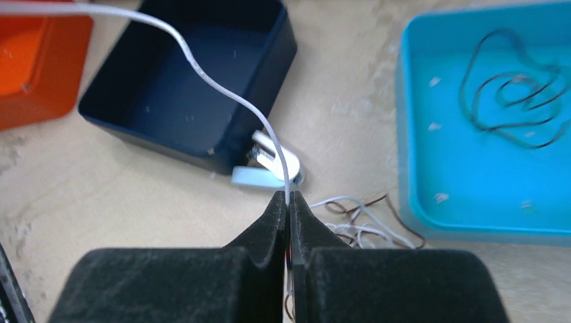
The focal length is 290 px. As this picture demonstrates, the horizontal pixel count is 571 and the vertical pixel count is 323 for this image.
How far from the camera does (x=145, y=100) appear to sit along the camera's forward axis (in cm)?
36.4

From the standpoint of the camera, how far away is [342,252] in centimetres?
3.4

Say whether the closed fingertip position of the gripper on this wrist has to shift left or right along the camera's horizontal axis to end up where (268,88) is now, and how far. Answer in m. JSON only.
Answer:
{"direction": "left", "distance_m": 0.021}

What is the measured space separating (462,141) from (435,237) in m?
0.095

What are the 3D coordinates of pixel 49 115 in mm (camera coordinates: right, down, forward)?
(-317, -67, 380)

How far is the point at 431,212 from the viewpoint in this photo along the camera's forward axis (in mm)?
247

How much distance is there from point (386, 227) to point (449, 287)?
9.25 inches

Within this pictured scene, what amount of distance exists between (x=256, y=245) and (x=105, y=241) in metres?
0.304

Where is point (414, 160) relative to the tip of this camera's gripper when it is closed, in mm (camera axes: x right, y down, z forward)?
(91, -19, 62)

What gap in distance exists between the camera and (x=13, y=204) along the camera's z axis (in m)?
0.355

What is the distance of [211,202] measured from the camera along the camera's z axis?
0.978ft

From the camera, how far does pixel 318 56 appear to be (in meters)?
0.331

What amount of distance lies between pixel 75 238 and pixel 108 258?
0.366 metres

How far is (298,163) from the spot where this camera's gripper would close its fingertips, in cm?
11.4

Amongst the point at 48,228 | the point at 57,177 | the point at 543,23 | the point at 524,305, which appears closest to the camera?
the point at 524,305

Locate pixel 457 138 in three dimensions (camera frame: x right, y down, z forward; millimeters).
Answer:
(151, -25, 264)

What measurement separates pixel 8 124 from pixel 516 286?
1.958ft

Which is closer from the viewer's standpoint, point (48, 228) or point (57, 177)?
point (48, 228)

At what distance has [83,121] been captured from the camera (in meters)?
0.378

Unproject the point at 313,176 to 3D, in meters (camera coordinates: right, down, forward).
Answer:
(0.022, 0.010, 0.284)

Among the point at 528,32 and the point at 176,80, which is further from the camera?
the point at 176,80

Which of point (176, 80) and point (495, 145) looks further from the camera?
point (176, 80)

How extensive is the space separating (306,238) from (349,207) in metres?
0.189

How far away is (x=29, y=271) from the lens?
0.318 metres

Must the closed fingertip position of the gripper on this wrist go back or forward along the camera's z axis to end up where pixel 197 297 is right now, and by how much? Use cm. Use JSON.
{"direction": "back", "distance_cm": 11.9}

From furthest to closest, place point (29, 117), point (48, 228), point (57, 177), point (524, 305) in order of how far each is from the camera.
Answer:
point (29, 117), point (57, 177), point (48, 228), point (524, 305)

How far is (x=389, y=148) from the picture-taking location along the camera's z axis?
0.908ft
